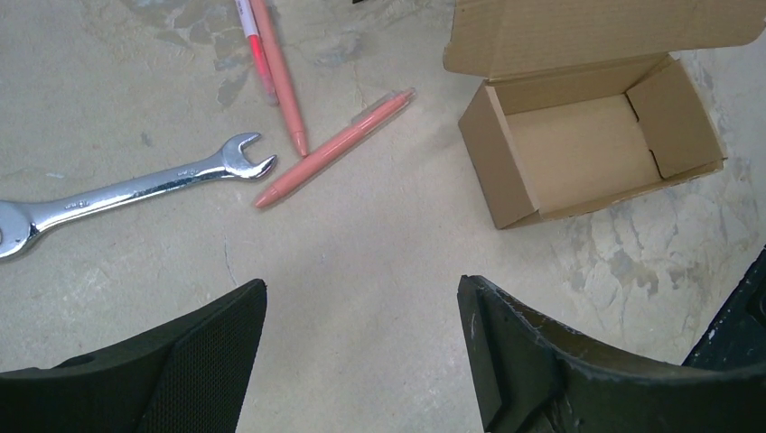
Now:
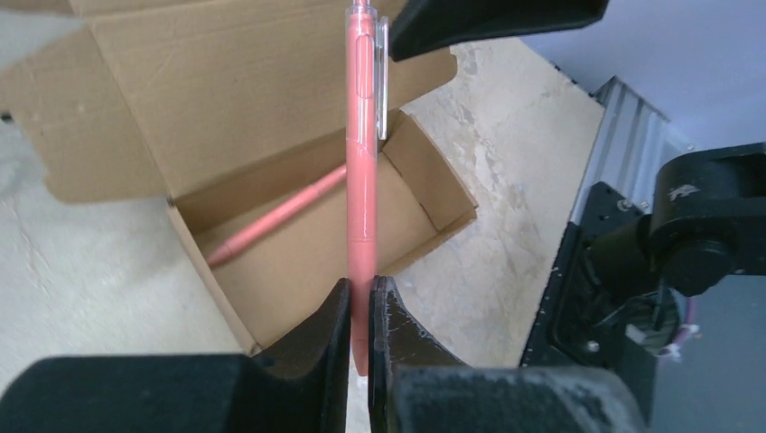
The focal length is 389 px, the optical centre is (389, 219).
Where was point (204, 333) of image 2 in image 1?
[468, 201]
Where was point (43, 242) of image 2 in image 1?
[370, 98]
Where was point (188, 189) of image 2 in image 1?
[500, 77]
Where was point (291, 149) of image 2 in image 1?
[577, 65]
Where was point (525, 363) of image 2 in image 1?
[721, 320]
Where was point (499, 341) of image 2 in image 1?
[699, 293]
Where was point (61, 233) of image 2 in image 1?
[381, 95]
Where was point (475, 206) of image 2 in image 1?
[724, 157]
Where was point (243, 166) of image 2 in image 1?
[541, 69]
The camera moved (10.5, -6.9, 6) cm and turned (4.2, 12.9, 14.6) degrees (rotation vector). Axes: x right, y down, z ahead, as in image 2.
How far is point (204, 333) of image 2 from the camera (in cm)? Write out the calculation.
Match in image 1: (468, 201)
Lens distortion: small
With the camera's turn undone = (468, 201) rotated by (-4.2, -12.9, -14.6) degrees = (377, 221)
Parallax in x = 377 - 204 = 173 px
Pixels from centre = 377 - 389 = -12 px
Depth = (focal length * move right - pixels from centre * move ahead) / parallax = (389 * 10.5 - (-12) * 6) / 173 = (4084.5 - (-72)) / 173 = 4156.5 / 173 = 24.0 cm
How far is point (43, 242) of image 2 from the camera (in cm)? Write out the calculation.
Match in image 1: (370, 98)
Lens distortion: small
With the camera's turn undone = (370, 98) rotated by (-4.2, -12.9, -14.6) degrees = (254, 144)
Parallax in x = 254 - 43 = 211 px
Pixels from centre = 254 - 389 = -135 px
Depth = (focal length * move right - pixels from centre * move ahead) / parallax = (389 * 10.5 - (-135) * 6) / 211 = (4084.5 - (-810)) / 211 = 4894.5 / 211 = 23.2 cm
